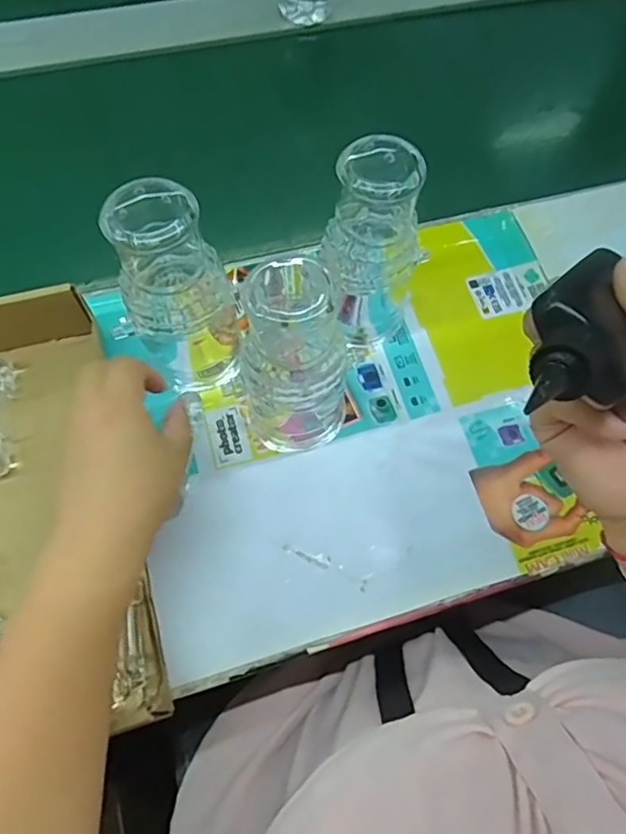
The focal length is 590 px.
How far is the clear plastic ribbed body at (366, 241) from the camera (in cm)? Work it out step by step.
Edge pixels: (374, 134), (367, 347)
Physical size ≈ 15.9 cm
Size in the image = √((374 - 367)² + (347 - 134)²) = 213 px
Depth = focal length · physical size / size in the image = 590 · 15.9 / 213 = 44.0 cm
